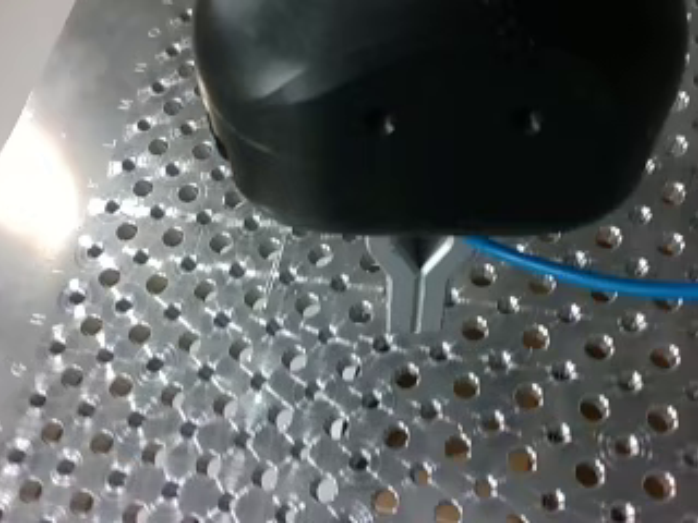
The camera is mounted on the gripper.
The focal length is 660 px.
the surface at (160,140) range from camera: 0.283 m
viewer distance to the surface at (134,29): 0.313 m
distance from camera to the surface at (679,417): 0.203 m
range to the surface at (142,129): 0.287 m
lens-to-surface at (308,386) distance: 0.227 m
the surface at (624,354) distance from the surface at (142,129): 0.211 m
